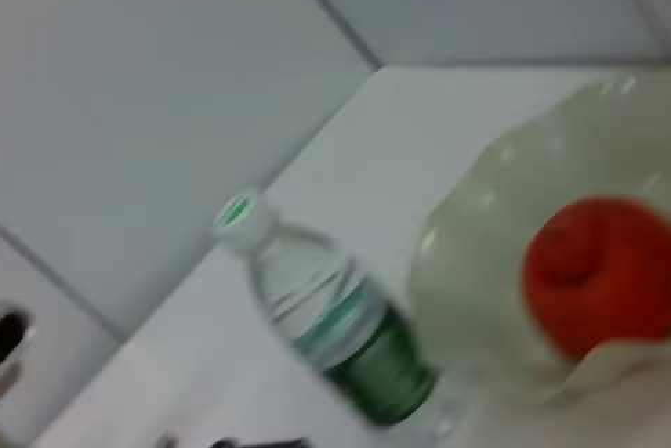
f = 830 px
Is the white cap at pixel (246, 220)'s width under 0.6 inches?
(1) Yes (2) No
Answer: (2)
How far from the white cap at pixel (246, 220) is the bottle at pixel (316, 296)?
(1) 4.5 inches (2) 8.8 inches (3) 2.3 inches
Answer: (3)
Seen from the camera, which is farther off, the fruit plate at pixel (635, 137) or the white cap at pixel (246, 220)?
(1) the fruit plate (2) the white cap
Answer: (1)
